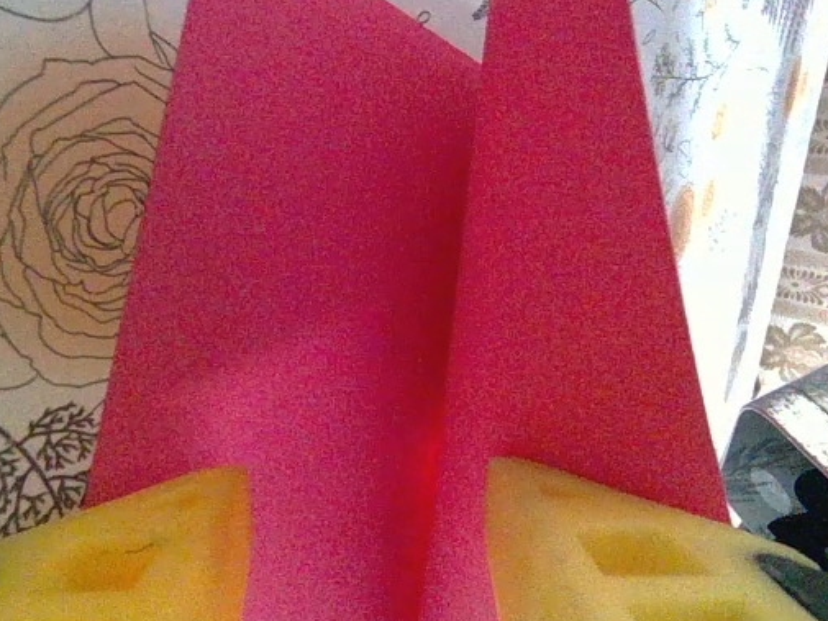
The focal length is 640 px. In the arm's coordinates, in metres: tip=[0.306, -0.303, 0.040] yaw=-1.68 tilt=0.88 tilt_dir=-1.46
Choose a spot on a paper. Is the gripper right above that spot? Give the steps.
Paper: at (368, 277)
Where the gripper would land: (289, 452)
Error right in the picture ≈ 0.019 m
Error up in the picture ≈ 0.025 m
Picture right, in the arm's axes = (cos(yaw), sin(yaw)) = (cos(-1.68), sin(-1.68)) = (-0.109, -0.994)
Picture up, in the arm's axes = (-sin(yaw), cos(yaw)) = (0.994, -0.109)
Move = error right × picture right + error up × picture up = 0.019 × (-0.109, -0.994) + 0.025 × (0.994, -0.109) = (0.023, -0.022) m
Goal = tip + move = (0.306, -0.303) + (0.023, -0.022) = (0.329, -0.325) m
Distance to move = √(0.023² + (-0.022)²) = 0.032 m
Lined up (within 0.02 m)? 0.032 ≥ 0.02, so no
